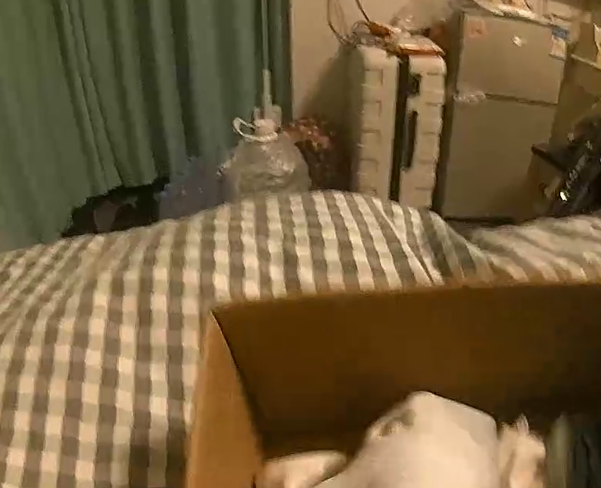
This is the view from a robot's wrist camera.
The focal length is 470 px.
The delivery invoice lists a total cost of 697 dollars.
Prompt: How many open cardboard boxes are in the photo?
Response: One

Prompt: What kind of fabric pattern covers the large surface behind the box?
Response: It is covered with a grey-and-white checked fabric.

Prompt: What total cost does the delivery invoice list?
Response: The invoice lists a total cost of 697 dollars.

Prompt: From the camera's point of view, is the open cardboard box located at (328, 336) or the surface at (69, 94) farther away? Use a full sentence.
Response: Between the surface at (69, 94) and the open cardboard box located at (328, 336), the more distant from the lens is the surface at (69, 94).

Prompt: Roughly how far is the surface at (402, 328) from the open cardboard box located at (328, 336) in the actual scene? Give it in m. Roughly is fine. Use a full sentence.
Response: The surface at (402, 328) and the open cardboard box located at (328, 336) are 0.03 metres apart.

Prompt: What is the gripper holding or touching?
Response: No gripper is visible in the photo, so nothing can be seen being held or touched.

